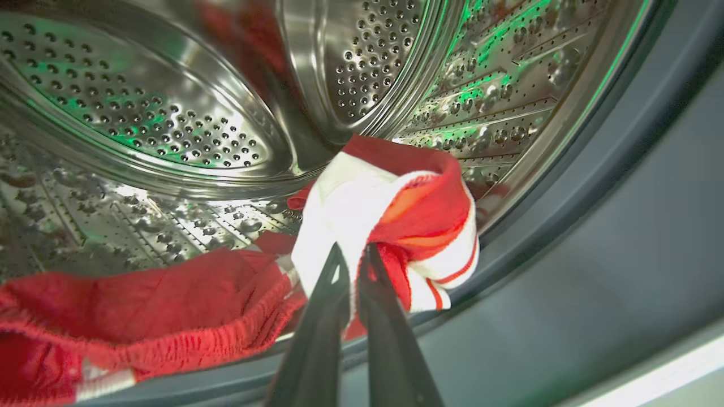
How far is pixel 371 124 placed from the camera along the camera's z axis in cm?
40.3

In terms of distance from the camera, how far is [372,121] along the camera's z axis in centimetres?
40.3
